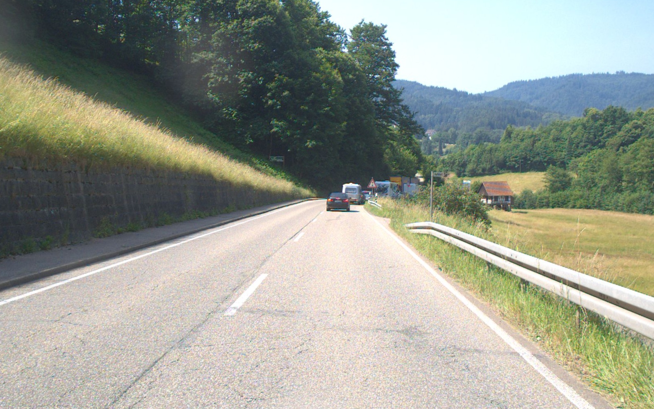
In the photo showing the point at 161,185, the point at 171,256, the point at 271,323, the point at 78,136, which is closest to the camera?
the point at 271,323

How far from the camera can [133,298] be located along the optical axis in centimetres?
949

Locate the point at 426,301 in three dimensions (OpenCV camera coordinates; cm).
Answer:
(142, 132, 951)

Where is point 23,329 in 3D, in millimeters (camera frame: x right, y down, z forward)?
(-3370, 1322, 7338)

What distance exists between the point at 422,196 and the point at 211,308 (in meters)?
43.0

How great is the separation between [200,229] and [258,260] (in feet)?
32.4

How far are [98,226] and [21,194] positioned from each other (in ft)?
13.7

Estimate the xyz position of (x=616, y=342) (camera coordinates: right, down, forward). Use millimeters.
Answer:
(2502, 1138, 5767)

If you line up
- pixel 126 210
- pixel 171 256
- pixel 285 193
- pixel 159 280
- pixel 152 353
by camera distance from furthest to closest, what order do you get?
pixel 285 193
pixel 126 210
pixel 171 256
pixel 159 280
pixel 152 353

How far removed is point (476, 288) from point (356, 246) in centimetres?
820

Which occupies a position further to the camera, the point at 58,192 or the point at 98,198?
the point at 98,198

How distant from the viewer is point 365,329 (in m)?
7.59

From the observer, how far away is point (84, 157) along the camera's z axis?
17710 millimetres

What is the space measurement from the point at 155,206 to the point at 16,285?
13.6 meters

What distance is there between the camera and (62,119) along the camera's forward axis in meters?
18.7

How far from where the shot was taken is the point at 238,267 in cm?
1318

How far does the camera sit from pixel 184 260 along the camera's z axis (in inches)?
569

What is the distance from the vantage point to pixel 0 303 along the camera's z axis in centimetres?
889

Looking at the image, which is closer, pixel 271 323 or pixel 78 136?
pixel 271 323

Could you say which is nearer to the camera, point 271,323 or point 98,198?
point 271,323

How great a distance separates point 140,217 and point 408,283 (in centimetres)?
1293

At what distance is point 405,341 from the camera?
6.93 metres

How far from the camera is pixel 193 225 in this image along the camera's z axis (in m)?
26.1
